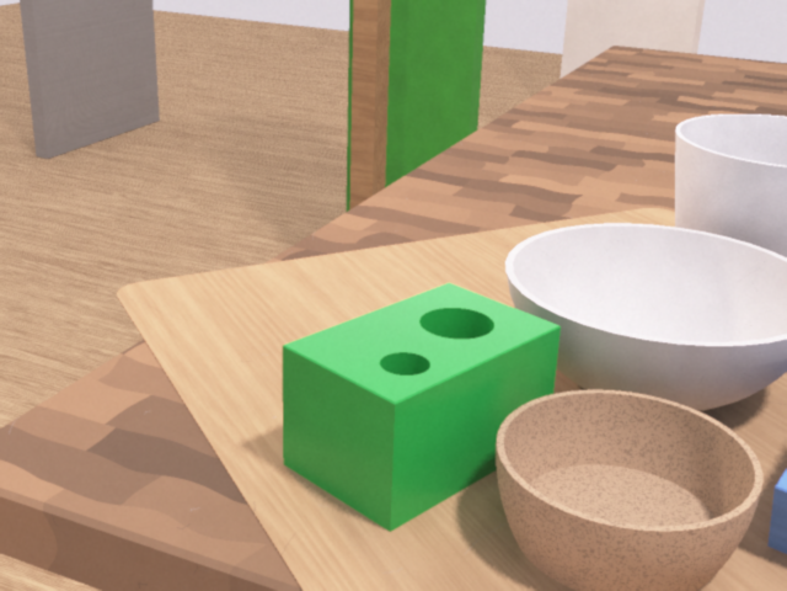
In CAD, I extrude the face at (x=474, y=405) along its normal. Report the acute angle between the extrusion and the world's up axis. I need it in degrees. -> Approximately 90°.
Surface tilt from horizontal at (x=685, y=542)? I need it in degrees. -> Approximately 86°.
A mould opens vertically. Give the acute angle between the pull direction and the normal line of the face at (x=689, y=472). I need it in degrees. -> Approximately 73°.
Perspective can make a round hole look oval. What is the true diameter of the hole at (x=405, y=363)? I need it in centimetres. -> Approximately 1.7 centimetres.
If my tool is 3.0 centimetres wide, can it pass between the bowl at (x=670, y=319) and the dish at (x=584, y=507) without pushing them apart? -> No.
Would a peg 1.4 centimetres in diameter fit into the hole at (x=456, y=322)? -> Yes.
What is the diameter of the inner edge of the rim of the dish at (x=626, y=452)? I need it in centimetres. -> Approximately 7.8 centimetres.
